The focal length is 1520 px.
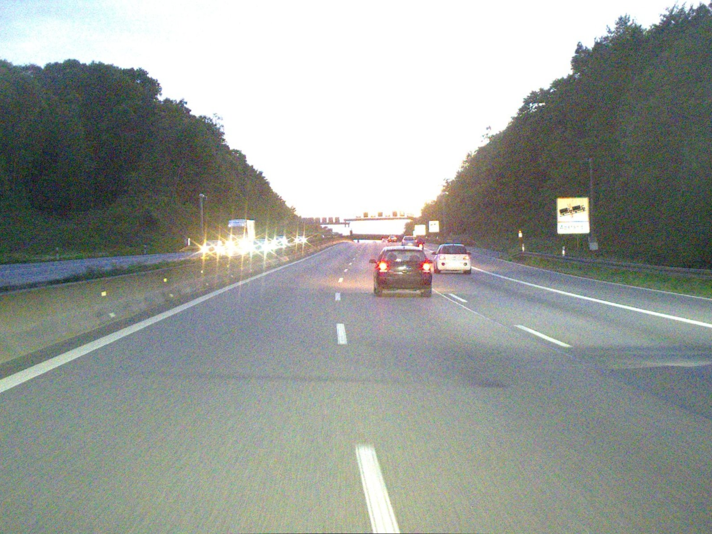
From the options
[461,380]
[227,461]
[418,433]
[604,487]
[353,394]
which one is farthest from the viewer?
[461,380]

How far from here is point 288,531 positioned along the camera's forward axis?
26.7ft

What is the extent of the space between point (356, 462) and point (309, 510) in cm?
190

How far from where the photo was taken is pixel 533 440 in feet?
39.8

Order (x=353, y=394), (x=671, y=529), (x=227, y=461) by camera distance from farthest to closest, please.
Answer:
(x=353, y=394) > (x=227, y=461) > (x=671, y=529)

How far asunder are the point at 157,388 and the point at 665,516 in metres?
8.28

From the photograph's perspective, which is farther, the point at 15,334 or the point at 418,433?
the point at 15,334

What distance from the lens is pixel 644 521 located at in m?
8.58

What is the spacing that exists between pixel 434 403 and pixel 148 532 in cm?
704

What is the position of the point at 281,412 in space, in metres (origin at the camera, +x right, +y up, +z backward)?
(-0.69, -1.32, -13.99)

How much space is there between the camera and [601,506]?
357 inches

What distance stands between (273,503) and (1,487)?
179 cm

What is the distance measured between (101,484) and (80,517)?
3.63 feet

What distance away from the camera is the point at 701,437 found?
41.0 feet

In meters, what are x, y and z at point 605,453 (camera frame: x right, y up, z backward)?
(1.88, -1.39, -11.49)

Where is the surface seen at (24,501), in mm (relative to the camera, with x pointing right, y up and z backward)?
(-1944, -1369, -8947)

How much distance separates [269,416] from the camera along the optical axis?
13541 millimetres

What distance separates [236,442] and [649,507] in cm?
380

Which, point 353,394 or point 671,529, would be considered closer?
point 671,529

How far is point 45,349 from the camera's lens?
20.7 meters

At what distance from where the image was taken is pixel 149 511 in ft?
28.6

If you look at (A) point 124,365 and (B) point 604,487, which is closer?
(B) point 604,487

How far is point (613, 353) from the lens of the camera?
71.8ft
